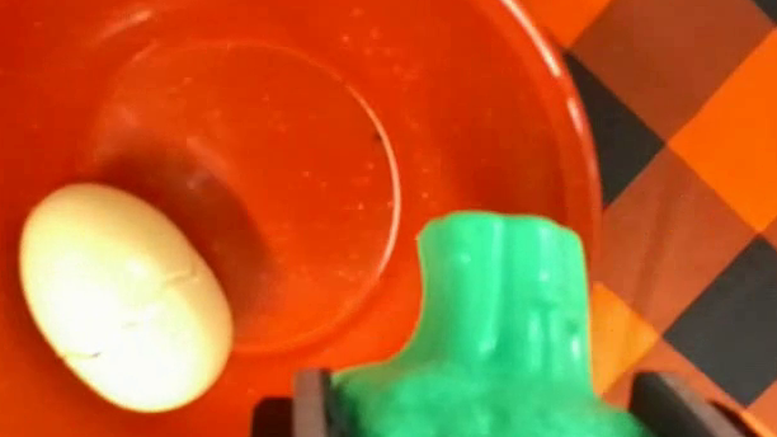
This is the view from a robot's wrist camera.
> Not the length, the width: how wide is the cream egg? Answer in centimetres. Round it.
The true width of the cream egg is 4 centimetres.
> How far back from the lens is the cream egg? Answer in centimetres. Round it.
Along the camera's viewing axis, the cream egg is 23 centimetres out.
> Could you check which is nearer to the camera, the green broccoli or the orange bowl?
Of the green broccoli and the orange bowl, the one in front from the camera's view is the green broccoli.
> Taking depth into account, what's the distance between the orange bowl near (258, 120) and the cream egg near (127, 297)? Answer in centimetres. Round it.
The actual distance between the orange bowl and the cream egg is close to 6 centimetres.
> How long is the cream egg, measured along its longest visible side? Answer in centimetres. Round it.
The true length of the cream egg, not its pixel size, is 6 centimetres.
